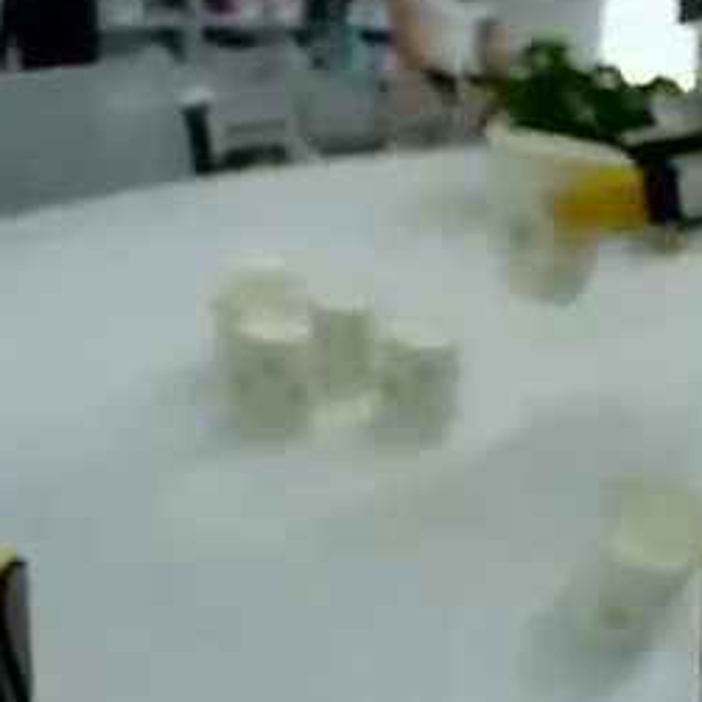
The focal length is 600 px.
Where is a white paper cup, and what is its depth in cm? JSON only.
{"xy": [418, 356], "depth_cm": 39.6}
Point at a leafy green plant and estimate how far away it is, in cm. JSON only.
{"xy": [549, 96], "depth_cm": 80.8}
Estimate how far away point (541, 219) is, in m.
0.295
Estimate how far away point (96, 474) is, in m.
0.383
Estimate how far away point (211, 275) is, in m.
0.712
